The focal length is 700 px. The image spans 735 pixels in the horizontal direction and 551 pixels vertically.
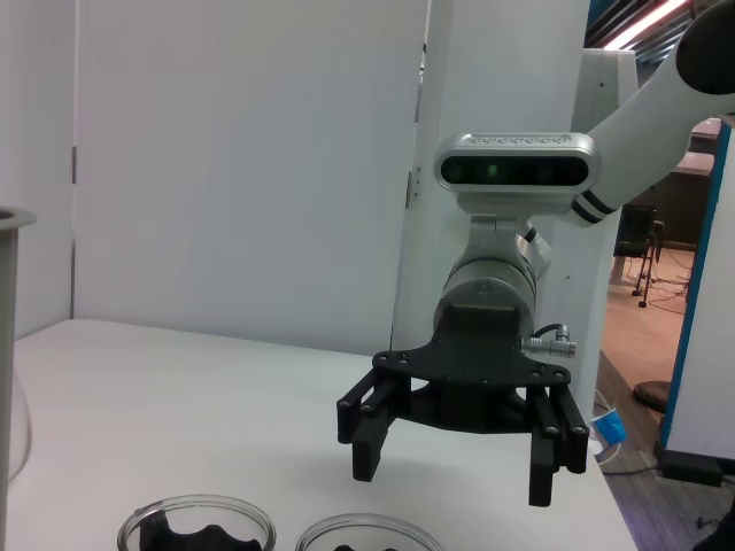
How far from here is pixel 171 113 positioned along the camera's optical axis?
82.0 centimetres

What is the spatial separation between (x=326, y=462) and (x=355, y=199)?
0.37 meters

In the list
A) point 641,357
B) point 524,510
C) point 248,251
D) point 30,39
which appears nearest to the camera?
point 524,510

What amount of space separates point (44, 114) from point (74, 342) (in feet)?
0.82

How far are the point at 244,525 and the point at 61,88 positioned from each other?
568 millimetres

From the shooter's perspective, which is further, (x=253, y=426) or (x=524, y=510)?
(x=253, y=426)

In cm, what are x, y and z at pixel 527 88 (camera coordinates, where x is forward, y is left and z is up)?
(88.3, -21.0, 24.0)

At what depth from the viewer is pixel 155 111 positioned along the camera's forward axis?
0.82 metres

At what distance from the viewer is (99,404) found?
2.016 feet

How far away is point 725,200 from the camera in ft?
6.87

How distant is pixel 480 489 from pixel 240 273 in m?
0.44

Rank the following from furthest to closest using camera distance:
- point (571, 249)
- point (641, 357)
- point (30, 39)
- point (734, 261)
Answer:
point (641, 357) > point (734, 261) > point (571, 249) > point (30, 39)

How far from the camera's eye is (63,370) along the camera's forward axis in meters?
0.69

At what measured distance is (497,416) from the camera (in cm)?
36.2

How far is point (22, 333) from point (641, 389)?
2.61 m

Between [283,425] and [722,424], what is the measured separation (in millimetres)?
2043

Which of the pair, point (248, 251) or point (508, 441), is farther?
point (248, 251)

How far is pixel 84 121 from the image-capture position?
828 mm

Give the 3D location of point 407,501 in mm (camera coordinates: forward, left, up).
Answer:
(499, -33, -157)

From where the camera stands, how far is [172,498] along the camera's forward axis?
0.47m

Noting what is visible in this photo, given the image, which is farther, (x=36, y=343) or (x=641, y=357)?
(x=641, y=357)

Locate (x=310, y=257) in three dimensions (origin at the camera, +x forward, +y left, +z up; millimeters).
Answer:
(844, 60, 27)

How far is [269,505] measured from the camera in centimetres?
47.4
